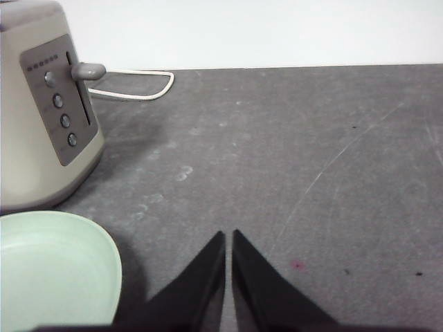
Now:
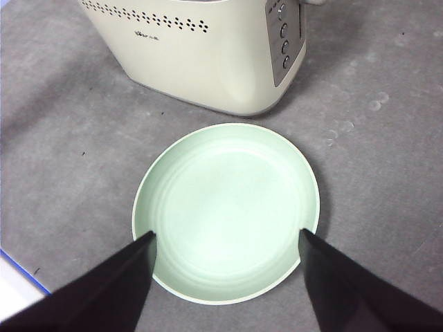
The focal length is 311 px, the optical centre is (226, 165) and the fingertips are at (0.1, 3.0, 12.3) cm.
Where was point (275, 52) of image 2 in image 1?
[50, 122]
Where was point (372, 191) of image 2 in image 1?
[191, 249]
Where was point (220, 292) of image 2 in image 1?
out of view
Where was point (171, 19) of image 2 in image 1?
out of view
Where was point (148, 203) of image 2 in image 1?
out of view
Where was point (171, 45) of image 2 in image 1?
out of view
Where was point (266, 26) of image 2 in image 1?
[27, 85]
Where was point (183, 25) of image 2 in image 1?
out of view
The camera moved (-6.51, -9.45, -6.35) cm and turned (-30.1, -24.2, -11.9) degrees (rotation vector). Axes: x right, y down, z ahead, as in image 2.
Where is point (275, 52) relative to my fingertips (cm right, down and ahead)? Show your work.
In image 1: (50, 122)
Lens distortion: small
Corrected for the turn = (50, 122) rotated by (30.1, 24.2, 11.9) degrees = (207, -86)
Shift in y = -86 - 52 = -138 px
Pixels from centre = -86 - 165 = -251 px
Depth = (focal length * move down - pixels from centre * move ahead) / shift = (311 * (-9.45) - (-251) * (-6.35)) / (-138) = (-2938.95 - 1593.85) / (-138) = -4532.8 / (-138) = 32.8 cm
Right of the camera ≈ 5.0 cm
Down from the camera ≈ -11.8 cm
From the fingertips = (right, down, depth) - fingertips = (5.0, -11.8, 32.8) - (0.1, 3.0, 12.3) = (4.9, -14.8, 20.5) cm
Is that point where the fingertips would close? no
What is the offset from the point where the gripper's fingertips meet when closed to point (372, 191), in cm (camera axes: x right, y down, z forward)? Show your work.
In image 1: (191, 249)
Lens distortion: small
Corrected for the turn = (191, 249) rotated by (30.1, 24.2, 11.9) degrees = (329, 86)
Shift in y = 86 - 191 = -105 px
Pixels from centre = 86 - 165 = -79 px
Depth = (focal length * move down - pixels from centre * move ahead) / shift = (311 * (-9.45) - (-79) * (-6.35)) / (-105) = (-2938.95 - 501.65) / (-105) = -3440.6 / (-105) = 32.8 cm
Right of the camera ≈ 15.2 cm
Down from the camera ≈ 2.7 cm
From the fingertips = (right, down, depth) - fingertips = (15.2, 2.7, 32.8) - (0.1, 3.0, 12.3) = (15.1, -0.3, 20.5) cm
Is that point where the fingertips would close? no
